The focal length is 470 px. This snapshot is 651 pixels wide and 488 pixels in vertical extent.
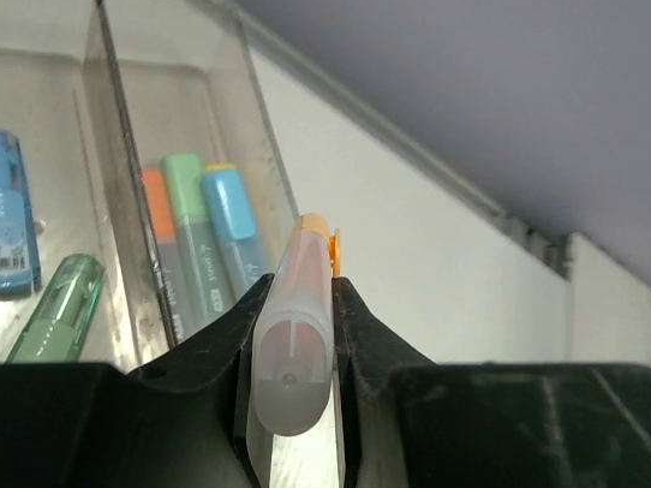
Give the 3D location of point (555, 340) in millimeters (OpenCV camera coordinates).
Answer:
(202, 85, 412)

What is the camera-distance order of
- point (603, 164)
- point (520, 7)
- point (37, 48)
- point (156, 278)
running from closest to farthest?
point (156, 278)
point (37, 48)
point (520, 7)
point (603, 164)

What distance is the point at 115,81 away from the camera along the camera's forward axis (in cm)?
22.3

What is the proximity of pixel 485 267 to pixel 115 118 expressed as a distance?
0.31 meters

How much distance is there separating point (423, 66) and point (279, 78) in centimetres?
12.5

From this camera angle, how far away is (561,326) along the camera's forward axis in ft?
1.39

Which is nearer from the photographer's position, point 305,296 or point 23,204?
point 305,296

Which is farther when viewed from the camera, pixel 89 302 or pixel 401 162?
pixel 401 162

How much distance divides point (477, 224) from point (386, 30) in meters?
0.18

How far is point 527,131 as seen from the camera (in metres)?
0.41

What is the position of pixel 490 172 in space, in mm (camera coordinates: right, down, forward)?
(161, -70, 455)

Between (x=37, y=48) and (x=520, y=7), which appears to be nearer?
(x=37, y=48)

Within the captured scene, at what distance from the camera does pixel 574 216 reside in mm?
470

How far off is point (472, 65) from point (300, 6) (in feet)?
0.49

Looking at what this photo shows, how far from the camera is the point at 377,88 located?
0.42m

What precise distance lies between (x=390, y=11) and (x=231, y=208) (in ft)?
0.73

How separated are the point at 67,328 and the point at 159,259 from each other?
5.8 centimetres

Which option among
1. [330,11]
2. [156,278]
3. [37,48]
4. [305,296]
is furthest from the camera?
[330,11]

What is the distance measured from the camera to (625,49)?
0.33 meters

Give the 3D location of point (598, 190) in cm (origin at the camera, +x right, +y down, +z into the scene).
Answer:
(25.6, -5.0, 43.6)

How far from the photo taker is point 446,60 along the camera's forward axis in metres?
0.38

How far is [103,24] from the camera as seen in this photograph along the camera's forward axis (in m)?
0.23

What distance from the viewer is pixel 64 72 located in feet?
0.89
